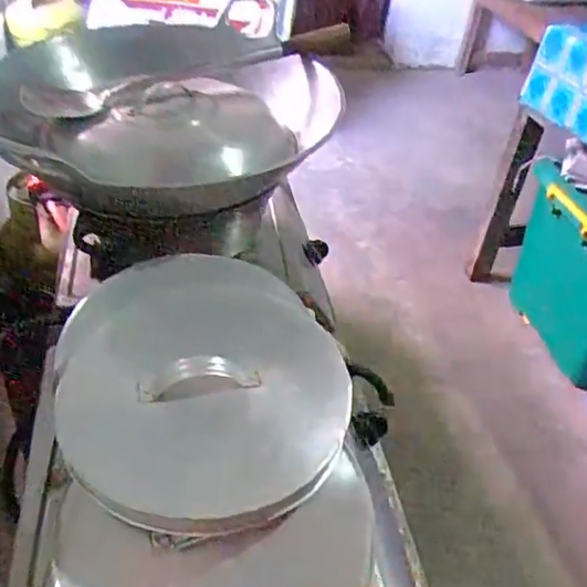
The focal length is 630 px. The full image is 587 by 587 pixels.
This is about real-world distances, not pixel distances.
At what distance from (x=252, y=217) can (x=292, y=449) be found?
43.6 cm

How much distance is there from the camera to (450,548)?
1.228 metres

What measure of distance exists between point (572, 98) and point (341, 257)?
0.661 metres

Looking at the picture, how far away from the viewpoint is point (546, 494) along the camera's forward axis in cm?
132.6

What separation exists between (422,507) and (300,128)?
0.792 m

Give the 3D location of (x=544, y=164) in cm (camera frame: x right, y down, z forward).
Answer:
(62.3, -32.1, 158.3)

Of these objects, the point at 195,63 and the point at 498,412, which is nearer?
the point at 195,63

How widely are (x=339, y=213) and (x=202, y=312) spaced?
4.542 ft

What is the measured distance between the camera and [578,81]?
1.277 metres

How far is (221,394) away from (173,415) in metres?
0.045

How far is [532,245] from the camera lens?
1.547 meters

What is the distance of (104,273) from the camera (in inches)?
30.05

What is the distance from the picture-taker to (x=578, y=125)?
4.284 ft

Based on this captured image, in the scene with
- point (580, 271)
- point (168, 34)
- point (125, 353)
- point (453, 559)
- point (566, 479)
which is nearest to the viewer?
point (125, 353)

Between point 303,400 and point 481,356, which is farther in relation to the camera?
point 481,356

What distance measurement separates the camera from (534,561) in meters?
1.237

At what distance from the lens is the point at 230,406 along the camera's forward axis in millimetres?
539

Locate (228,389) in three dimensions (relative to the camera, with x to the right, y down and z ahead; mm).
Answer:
(-56, 83, 540)

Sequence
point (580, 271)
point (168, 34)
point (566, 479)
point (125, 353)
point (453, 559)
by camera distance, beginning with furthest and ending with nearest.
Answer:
point (580, 271) > point (566, 479) > point (453, 559) > point (168, 34) > point (125, 353)

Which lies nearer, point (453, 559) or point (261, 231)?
point (261, 231)

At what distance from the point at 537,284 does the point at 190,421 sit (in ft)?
4.169

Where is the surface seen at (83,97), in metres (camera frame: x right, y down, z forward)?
(-0.257, -0.239, 0.771)

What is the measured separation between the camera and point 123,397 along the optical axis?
52.7 cm
